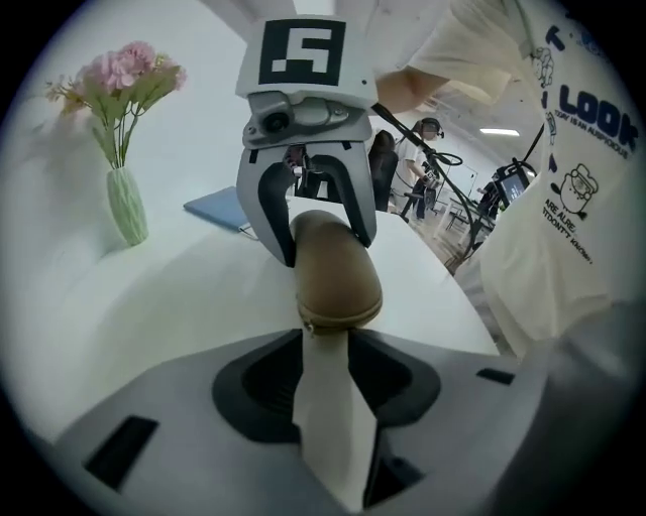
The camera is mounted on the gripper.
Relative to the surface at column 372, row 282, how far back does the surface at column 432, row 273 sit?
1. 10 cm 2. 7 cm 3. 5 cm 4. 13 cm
1
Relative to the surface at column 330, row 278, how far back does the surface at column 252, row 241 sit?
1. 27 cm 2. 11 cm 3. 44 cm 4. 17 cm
2
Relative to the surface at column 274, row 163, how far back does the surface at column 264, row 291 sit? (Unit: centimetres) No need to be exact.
4 cm.
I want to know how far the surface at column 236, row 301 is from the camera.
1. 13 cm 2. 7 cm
1
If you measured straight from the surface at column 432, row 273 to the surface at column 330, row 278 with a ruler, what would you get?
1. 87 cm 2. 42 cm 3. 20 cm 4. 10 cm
3
